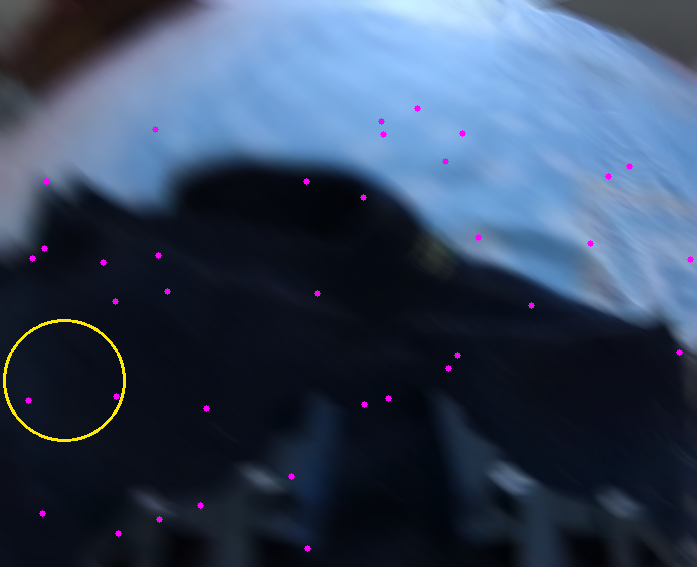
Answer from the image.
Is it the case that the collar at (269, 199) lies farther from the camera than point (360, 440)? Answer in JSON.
{"value": true}
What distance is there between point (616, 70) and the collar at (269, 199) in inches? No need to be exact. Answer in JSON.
{"value_in": 23}
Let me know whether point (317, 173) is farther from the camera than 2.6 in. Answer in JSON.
{"value": true}
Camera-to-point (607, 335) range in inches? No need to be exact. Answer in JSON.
{"value_in": 5}
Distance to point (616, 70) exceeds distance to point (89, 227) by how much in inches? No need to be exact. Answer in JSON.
{"value_in": 8}
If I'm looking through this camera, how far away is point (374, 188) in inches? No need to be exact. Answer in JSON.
{"value_in": 6}
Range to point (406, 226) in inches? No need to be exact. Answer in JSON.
{"value_in": 6}
